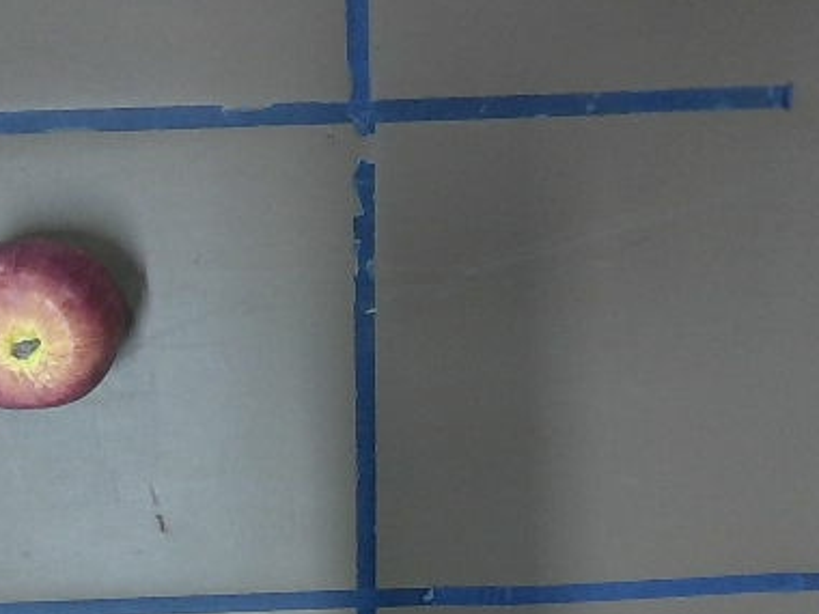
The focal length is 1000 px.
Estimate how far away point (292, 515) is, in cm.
49.7
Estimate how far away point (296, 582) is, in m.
0.505
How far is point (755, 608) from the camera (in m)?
0.511
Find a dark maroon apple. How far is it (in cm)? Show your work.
Pixel: (33, 328)
Opposite edges: (6, 409), (62, 241)
Size in the image = sqrt((62 - 6)**2 + (409 - 241)**2) = 177 px
True size ~ 7.5 cm
Depth = focal length * true size / size in the image = 1000 * 7.5 / 177 = 42.4 cm
